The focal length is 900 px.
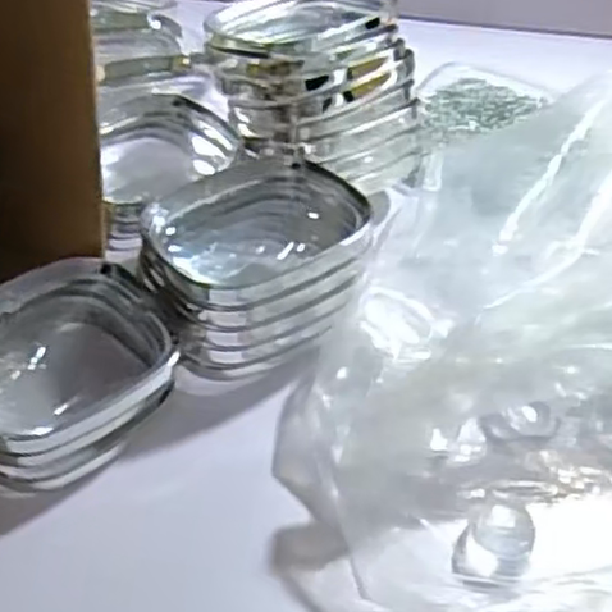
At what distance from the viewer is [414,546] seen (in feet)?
1.43

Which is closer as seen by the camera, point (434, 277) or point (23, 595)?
point (23, 595)

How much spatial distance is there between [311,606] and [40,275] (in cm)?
22.1

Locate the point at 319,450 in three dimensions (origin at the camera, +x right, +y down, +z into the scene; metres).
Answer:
(0.007, 0.077, 0.477)

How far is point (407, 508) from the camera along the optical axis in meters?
0.44

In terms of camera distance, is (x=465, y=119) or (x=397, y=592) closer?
(x=397, y=592)

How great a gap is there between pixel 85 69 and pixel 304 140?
0.15 meters

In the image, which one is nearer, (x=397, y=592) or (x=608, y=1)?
(x=397, y=592)

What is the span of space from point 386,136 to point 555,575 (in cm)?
30.2

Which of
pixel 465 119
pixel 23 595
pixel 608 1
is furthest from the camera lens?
pixel 608 1

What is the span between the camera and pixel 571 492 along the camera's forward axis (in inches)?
18.42

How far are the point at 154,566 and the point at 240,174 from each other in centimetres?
22.8

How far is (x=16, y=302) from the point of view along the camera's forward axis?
1.524 ft

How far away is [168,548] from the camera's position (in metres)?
0.43

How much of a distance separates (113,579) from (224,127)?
0.31m

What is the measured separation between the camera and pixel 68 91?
0.47m

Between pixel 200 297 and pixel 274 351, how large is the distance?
65 millimetres

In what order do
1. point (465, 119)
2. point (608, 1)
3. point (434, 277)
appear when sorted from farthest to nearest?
1. point (608, 1)
2. point (465, 119)
3. point (434, 277)

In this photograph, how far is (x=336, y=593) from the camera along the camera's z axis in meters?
0.42

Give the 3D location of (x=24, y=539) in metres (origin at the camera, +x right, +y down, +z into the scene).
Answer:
(-0.138, 0.115, 0.431)

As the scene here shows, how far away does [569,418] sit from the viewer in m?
0.51

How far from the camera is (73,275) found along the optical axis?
0.48 metres

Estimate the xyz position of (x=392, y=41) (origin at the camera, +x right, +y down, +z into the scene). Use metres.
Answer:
(0.055, -0.169, 0.586)
